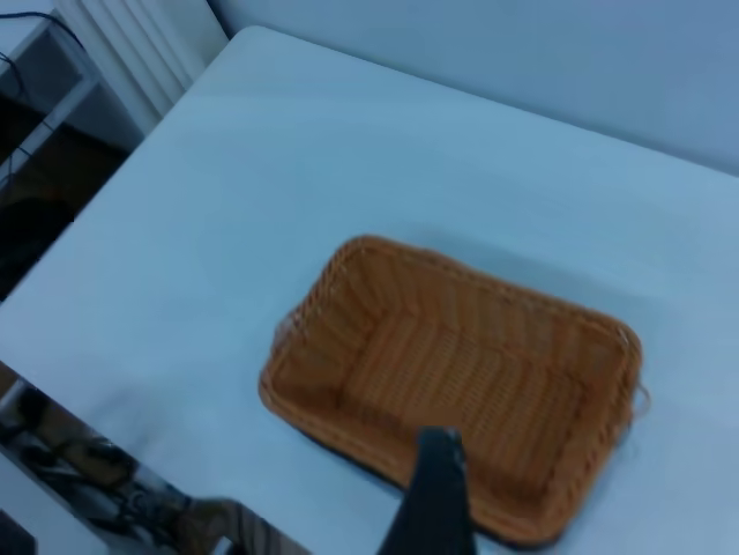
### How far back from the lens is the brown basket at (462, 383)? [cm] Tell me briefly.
The camera is separated from the brown basket at (462, 383) by 71.8 cm.

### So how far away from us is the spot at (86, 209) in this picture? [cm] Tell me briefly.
Relative to the camera, the spot at (86, 209) sits at a depth of 96.1 cm.

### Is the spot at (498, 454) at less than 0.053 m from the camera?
No.

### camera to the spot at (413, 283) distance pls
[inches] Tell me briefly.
The range from the camera to the spot at (413, 283) is 28.4 in.

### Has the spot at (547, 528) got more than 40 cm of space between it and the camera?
Yes.

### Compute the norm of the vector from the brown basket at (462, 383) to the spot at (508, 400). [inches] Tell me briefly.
distance from the brown basket at (462, 383) to the spot at (508, 400) is roughly 1.9 in

